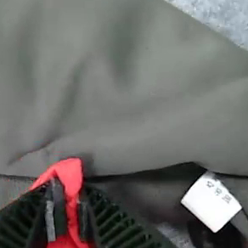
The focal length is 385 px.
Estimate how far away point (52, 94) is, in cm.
13.8
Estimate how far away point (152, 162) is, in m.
0.138
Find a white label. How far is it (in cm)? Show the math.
Pixel: (210, 200)
Edge pixels: (197, 216), (226, 188)
Size in pixels = sqrt((226 - 197)^2 + (216 - 188)^2) = 40 px
True size: about 1.4 cm
Distance from the camera = focal length * true size / size in pixels = 385 * 1.4 / 40 = 13.5 cm
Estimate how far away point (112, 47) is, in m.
0.137
